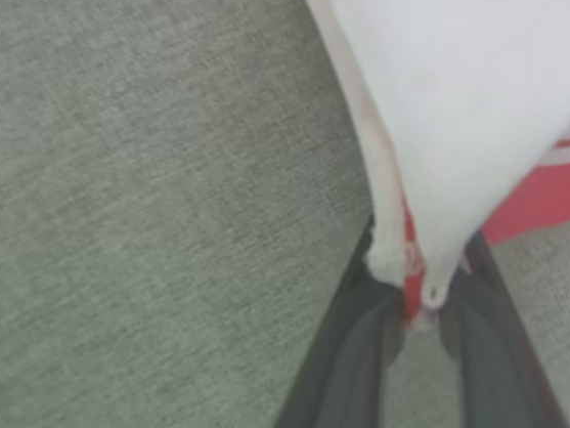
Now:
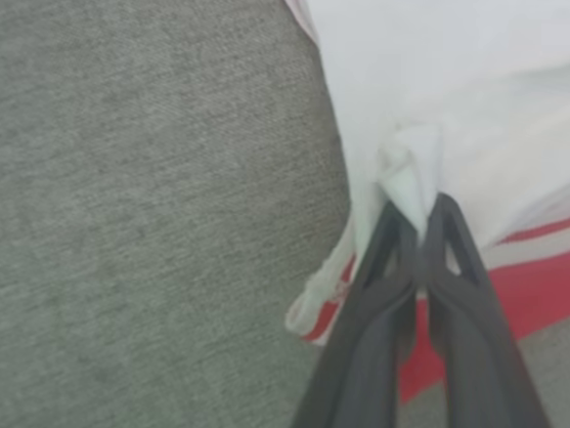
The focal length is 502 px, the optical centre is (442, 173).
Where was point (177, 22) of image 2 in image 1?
[216, 284]
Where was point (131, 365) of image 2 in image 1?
out of view
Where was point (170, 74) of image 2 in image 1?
[221, 345]
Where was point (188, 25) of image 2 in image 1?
[229, 285]
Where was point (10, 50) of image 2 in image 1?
[38, 353]
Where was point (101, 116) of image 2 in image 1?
[159, 405]
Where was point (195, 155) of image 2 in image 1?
[267, 424]
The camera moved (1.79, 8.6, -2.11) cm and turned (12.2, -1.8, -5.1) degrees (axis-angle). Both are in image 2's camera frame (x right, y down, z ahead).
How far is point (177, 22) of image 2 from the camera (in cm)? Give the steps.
In image 1: (216, 284)
Lens distortion: small
Corrected for the turn = (216, 284) rotated by (-12.2, 1.8, 5.1) degrees = (206, 379)
Disparity in y = 379 - 22 = 357 px
Pixels from centre = 379 - 173 = 206 px
Depth = (focal length * move down - pixels from centre * move ahead) / disparity = (502 * 8.6 - 206 * (-2.11)) / 357 = (4317.2 - (-434.66)) / 357 = 4751.86 / 357 = 13.3 cm
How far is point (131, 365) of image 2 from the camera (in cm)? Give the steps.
In image 1: out of view, so can't triangulate
Depth: about 11.8 cm
